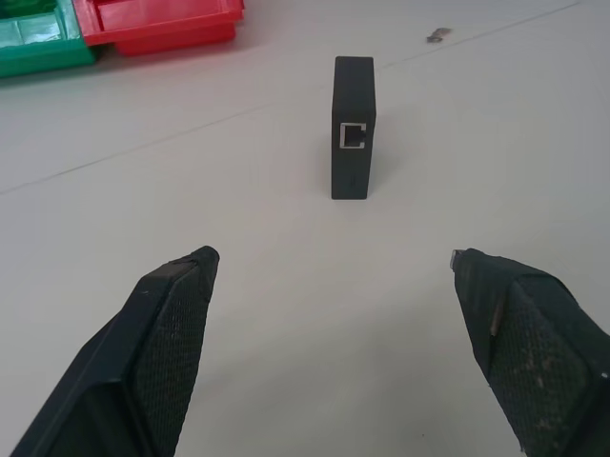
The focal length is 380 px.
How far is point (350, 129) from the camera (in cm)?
17.7
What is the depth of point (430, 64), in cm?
28.6
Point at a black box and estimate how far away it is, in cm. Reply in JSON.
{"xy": [355, 113], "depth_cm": 17.0}
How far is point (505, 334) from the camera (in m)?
0.074
